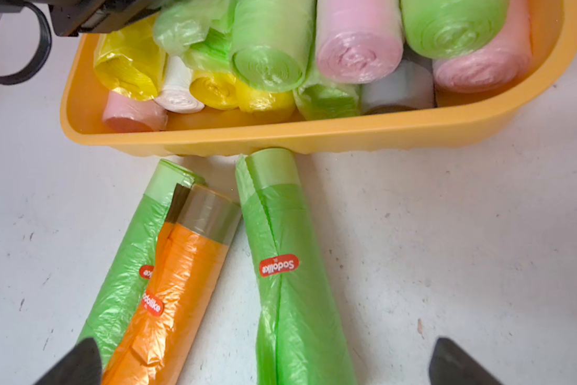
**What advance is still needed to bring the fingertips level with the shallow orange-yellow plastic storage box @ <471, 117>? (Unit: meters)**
0.088 m

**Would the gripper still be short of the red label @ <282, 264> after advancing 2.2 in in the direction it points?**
yes

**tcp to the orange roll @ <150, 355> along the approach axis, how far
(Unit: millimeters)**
87 mm

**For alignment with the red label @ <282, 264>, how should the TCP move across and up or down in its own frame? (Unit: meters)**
right by 0.010 m, down by 0.057 m

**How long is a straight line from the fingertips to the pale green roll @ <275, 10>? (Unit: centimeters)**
17.2 cm

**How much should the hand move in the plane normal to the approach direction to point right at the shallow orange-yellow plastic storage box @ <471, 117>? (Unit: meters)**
right by 0.093 m, up by 0.032 m

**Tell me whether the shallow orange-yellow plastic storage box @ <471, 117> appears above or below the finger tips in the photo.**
above

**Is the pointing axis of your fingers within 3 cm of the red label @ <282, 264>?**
no

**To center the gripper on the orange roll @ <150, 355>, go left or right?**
left

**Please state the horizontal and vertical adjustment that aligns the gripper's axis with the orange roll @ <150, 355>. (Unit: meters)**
left by 0.075 m, down by 0.121 m

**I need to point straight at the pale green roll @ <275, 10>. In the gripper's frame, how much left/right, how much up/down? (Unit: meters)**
right by 0.005 m, up by 0.068 m

